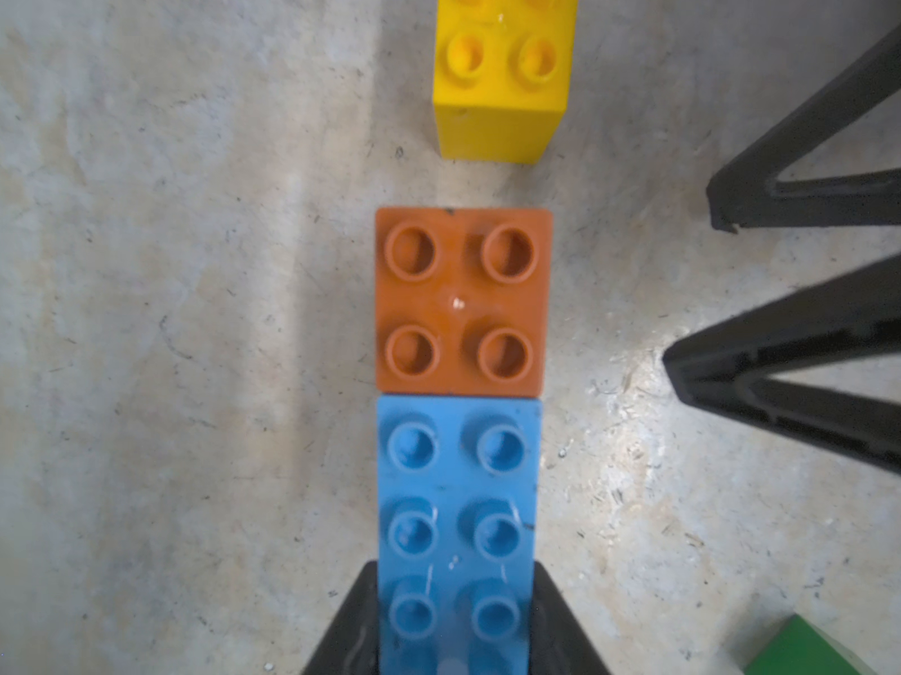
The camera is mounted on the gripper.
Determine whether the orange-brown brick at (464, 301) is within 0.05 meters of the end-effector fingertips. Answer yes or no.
no
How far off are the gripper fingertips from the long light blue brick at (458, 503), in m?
0.038 meters
